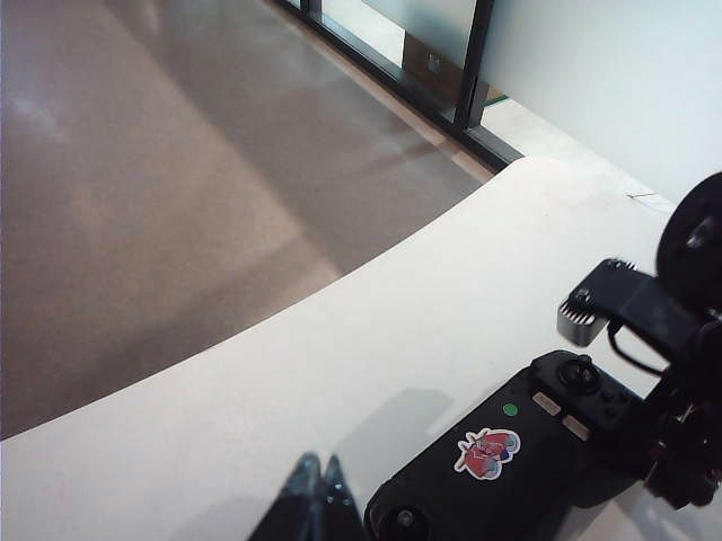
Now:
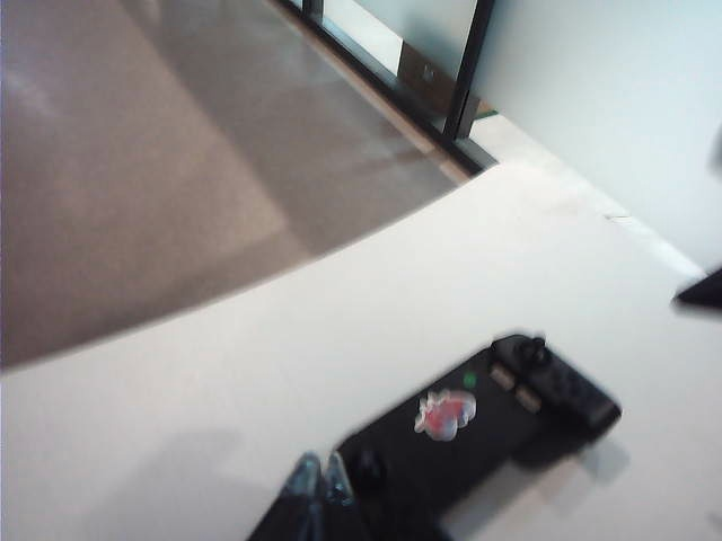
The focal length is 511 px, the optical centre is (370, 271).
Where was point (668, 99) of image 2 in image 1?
[690, 70]
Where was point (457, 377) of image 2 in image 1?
[496, 403]
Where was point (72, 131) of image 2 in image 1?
[81, 153]
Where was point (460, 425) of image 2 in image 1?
[505, 460]
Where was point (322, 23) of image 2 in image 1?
[321, 20]
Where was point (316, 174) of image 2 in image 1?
[327, 176]
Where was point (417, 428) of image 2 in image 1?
[458, 467]
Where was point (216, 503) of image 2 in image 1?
out of view
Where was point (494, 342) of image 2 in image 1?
[534, 359]
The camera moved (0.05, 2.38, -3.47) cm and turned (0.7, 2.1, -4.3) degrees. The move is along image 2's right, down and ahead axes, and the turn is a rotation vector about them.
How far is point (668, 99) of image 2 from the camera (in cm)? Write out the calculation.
Same point in image 1: (690, 70)
Lens distortion: small
With the camera's turn undone = (690, 70) rotated by (-0.7, -2.1, 4.3) degrees = (677, 105)
Shift in x = 677 − 668 = 9 px, too small to triangulate
Depth by eye ≈ 121.7 cm
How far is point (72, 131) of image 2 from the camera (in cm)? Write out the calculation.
Same point in image 1: (81, 153)
Lens distortion: small
With the camera's turn undone = (81, 153) rotated by (-0.7, -2.1, 4.3) degrees = (66, 135)
Shift in x = 66 − 72 = -6 px, too small to triangulate
Depth by eye ≈ 177.0 cm
